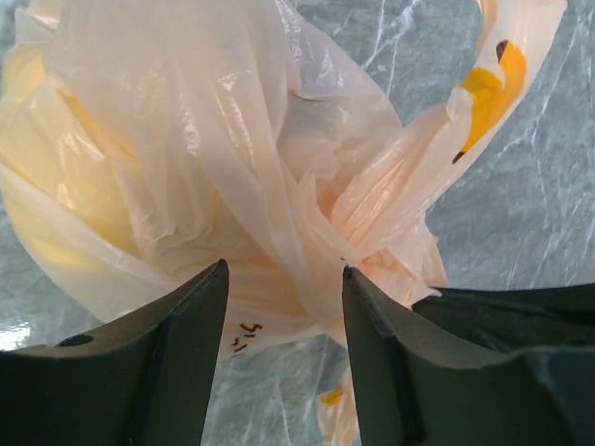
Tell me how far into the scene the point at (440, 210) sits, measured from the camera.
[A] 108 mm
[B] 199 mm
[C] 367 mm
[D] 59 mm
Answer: C
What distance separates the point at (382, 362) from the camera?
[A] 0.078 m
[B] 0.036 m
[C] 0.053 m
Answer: A
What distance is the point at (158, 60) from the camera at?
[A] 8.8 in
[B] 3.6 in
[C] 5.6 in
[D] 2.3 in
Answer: C
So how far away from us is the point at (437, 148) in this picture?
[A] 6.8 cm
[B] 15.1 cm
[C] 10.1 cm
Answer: B
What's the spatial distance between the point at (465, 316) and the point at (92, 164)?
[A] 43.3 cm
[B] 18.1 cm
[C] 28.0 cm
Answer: B
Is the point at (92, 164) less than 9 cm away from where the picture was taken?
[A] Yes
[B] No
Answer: B
